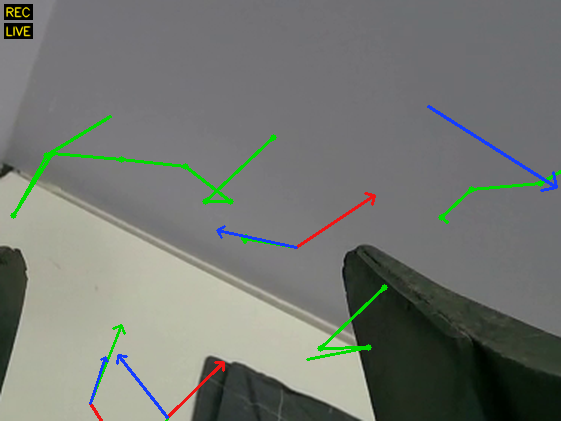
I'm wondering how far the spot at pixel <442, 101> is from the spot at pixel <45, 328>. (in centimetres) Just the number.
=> 51.5
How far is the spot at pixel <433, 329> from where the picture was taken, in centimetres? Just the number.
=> 10.0
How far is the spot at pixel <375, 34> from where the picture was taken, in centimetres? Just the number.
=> 67.7
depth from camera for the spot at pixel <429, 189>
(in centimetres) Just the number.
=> 76.3
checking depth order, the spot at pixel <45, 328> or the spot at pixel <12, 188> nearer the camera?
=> spot at pixel <45, 328>
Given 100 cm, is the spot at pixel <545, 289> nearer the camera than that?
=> Yes.
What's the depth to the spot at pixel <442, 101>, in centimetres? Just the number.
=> 71.0
